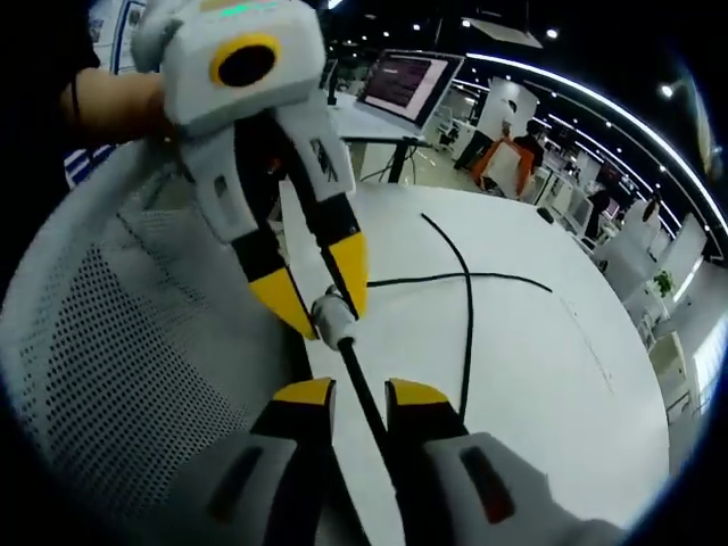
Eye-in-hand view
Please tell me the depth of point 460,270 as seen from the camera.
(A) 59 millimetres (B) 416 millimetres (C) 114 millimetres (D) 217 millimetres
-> B
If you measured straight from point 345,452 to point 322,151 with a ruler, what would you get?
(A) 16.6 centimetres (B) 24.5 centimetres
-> B
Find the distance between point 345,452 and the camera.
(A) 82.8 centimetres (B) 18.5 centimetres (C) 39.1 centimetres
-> B
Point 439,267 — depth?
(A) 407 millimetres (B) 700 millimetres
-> A
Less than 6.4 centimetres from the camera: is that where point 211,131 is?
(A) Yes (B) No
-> B
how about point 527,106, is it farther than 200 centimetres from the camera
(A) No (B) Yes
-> B
